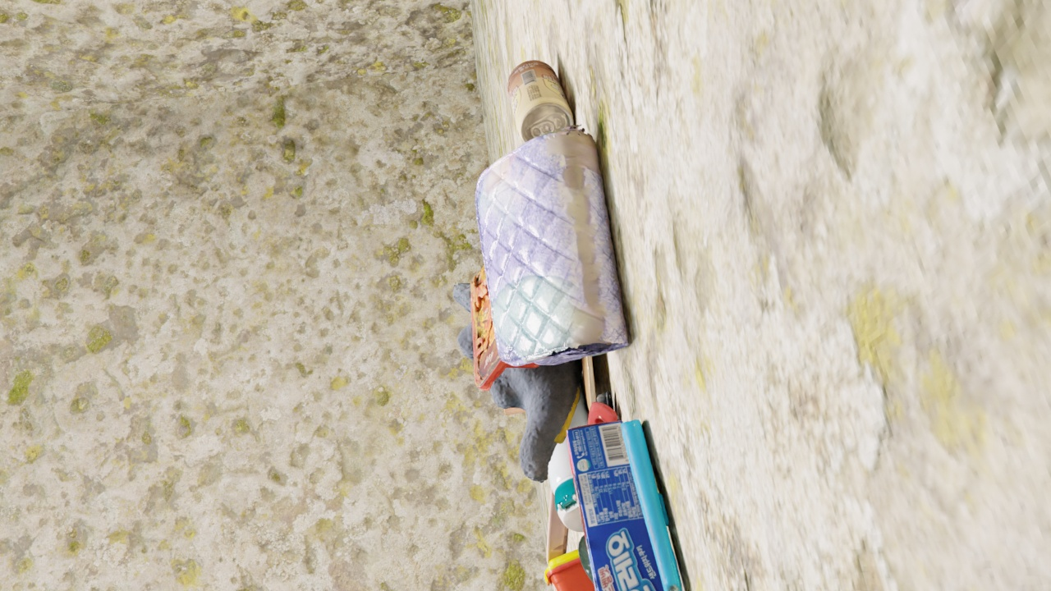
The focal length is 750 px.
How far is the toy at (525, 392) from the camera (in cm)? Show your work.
Opposite edges: (453, 290), (547, 473)
Real size across the line of sight ≈ 25.8 cm
Size in the image = sqrt((547 - 453)^2 + (473 - 290)^2) = 206 px
Depth = focal length * real size / size in the image = 750 * 25.8 / 206 = 93.9 cm
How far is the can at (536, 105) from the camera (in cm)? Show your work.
Opposite edges: (526, 61), (548, 133)
Real size across the line of sight ≈ 8.0 cm
Size in the image = sqrt((548 - 526)^2 + (133 - 61)^2) = 75 px
Depth = focal length * real size / size in the image = 750 * 8.0 / 75 = 80.0 cm
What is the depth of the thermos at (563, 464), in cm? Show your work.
Opposite edges: (580, 396), (575, 531)
Real size across the line of sight ≈ 16.8 cm
Size in the image = sqrt((580 - 575)^2 + (531 - 396)^2) = 135 px
Depth = focal length * real size / size in the image = 750 * 16.8 / 135 = 93.3 cm
